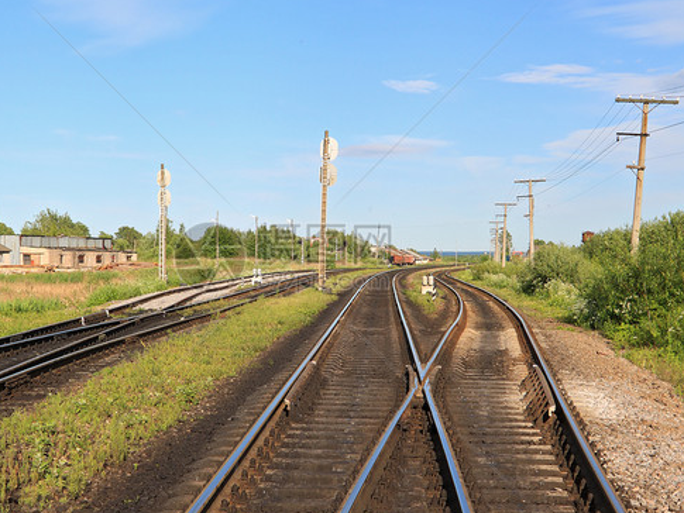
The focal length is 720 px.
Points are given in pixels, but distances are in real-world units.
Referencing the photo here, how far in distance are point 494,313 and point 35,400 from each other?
19202 mm

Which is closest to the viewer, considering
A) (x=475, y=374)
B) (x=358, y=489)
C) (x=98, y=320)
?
(x=358, y=489)

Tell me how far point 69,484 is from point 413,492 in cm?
344

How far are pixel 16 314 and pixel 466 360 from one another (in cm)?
1695

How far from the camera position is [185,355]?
48.4 ft

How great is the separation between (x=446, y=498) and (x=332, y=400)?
185 inches

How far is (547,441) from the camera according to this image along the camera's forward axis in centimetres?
926

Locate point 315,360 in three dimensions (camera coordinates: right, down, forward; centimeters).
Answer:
(-54, 204, 1414)

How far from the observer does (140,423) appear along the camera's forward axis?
31.4ft

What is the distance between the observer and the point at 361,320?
23.5 metres

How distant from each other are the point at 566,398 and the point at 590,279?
1553cm

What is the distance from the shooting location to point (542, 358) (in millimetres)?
14181

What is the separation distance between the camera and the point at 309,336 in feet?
63.1

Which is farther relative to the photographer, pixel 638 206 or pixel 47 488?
pixel 638 206

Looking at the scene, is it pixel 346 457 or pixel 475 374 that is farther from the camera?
pixel 475 374

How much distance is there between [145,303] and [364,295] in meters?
10.6

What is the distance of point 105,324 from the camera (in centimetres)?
2099

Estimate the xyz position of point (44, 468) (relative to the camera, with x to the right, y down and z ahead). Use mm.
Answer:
(-3203, 2289, 7536)

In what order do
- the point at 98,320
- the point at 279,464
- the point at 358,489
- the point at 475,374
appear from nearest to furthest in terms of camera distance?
the point at 358,489, the point at 279,464, the point at 475,374, the point at 98,320

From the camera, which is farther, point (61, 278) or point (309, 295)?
point (61, 278)

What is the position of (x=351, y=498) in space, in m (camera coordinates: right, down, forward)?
(0.08, 2.05, 6.14)

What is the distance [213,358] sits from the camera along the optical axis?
1475 cm

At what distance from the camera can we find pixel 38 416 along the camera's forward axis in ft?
31.7
